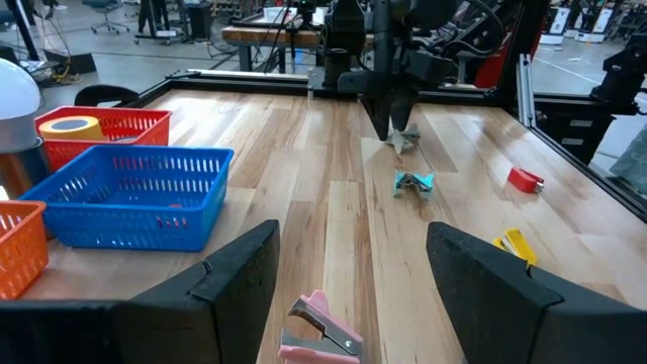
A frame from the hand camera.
side offset from the fingertips to the pink staple remover:
0.2 cm to the left
TCP lateral offset to the orange basket near (23,242):
23.9 cm to the left
the orange basket near (23,242) forward separation from the fingertips along the gripper's pointing direction:
11.8 cm
Vertical end effector aim correction toward the orange basket near (23,242) (wrist cam):
Down
